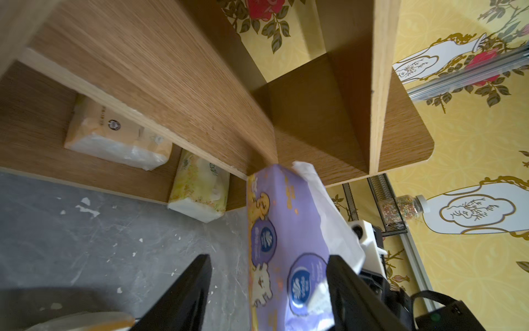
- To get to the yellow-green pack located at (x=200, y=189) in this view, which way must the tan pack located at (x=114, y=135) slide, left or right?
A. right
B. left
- A
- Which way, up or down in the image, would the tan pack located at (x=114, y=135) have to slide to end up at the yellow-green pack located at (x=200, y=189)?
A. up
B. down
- B
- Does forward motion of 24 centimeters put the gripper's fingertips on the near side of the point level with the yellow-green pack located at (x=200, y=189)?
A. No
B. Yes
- A
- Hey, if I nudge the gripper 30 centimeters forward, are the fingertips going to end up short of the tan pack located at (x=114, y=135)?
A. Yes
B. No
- B
